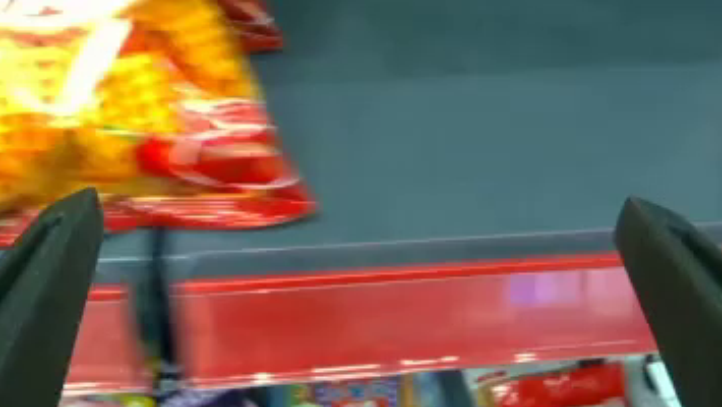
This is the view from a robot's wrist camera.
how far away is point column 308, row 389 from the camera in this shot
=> Somewhere near 58.7 cm.
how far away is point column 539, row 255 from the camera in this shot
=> Somewhere near 23.7 cm.
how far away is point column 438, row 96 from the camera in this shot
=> Somewhere near 30.6 cm.
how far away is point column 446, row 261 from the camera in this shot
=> Somewhere near 23.3 cm.
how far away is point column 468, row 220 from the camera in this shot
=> Somewhere near 24.4 cm.
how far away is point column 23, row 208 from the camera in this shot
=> Somewhere near 21.4 cm.
